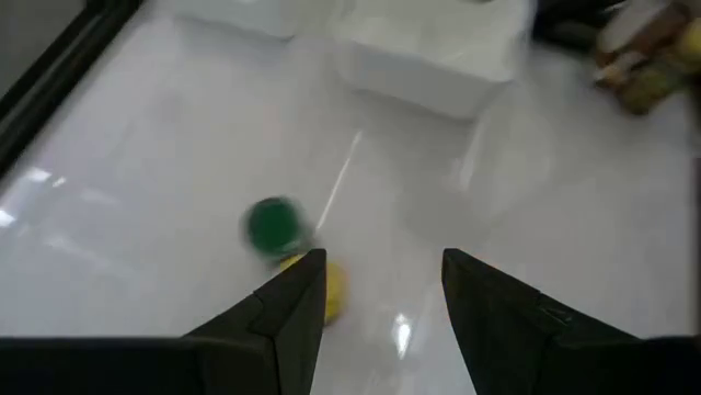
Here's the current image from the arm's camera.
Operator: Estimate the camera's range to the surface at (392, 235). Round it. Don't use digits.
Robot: thirty-seven centimetres
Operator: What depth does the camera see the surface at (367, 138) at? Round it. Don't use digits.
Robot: forty-one centimetres
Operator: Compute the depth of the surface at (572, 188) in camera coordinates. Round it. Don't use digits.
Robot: forty centimetres
